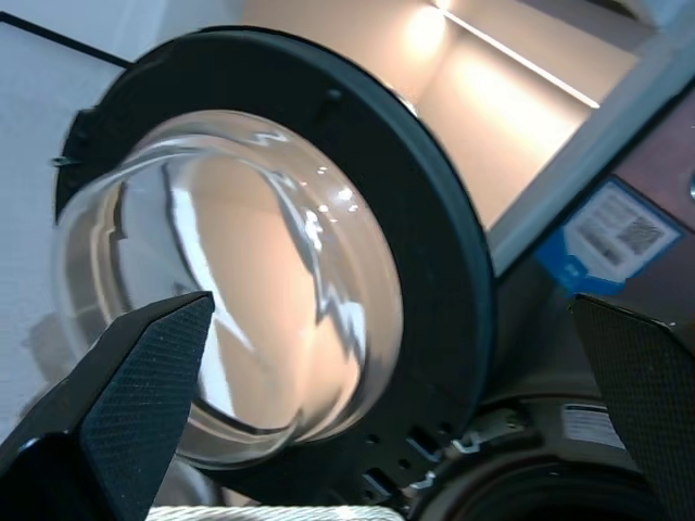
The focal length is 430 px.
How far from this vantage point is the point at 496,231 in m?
0.318

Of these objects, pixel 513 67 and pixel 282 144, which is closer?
pixel 282 144

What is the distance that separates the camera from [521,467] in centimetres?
31.8

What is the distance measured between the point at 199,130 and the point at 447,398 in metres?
0.258

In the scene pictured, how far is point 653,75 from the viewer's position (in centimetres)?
25.0

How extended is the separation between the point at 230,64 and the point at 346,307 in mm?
179

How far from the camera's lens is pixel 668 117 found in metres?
0.256

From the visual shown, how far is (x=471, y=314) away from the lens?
277 millimetres

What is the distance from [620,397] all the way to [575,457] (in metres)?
0.244

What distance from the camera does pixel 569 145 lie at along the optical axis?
0.921 feet

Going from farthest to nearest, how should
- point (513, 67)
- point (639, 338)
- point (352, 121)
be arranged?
point (513, 67)
point (352, 121)
point (639, 338)

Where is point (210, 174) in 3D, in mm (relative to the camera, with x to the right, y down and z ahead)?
(-96, -65, 303)

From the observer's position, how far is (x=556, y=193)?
0.292 m

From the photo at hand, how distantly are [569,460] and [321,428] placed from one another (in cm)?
17.8

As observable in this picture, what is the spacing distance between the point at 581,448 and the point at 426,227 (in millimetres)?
185

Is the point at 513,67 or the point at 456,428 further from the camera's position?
the point at 513,67

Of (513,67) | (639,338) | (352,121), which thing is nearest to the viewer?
(639,338)

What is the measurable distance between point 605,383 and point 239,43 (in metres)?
0.274

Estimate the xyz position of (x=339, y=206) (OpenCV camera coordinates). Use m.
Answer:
(-0.003, -0.038, 0.274)

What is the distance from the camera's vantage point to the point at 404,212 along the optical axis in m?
0.269

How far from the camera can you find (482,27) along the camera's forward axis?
93.4 cm

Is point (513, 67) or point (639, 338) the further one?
point (513, 67)

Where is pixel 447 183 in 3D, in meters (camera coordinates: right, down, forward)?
(0.064, -0.050, 0.264)
